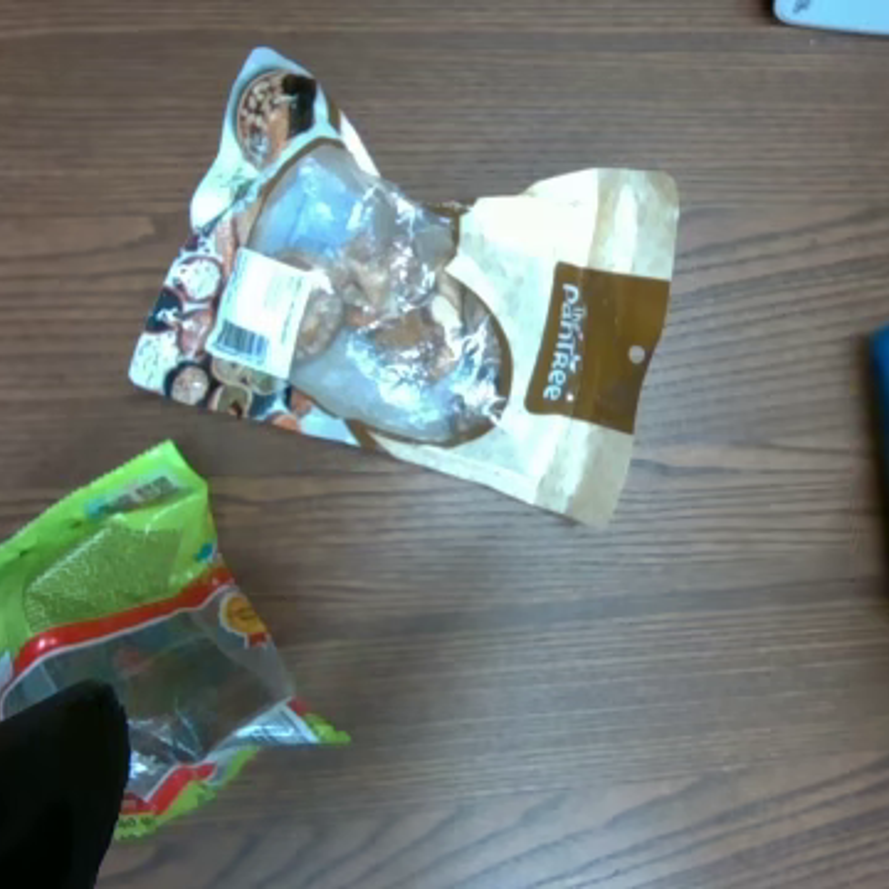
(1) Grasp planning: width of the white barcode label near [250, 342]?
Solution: About 36 mm.
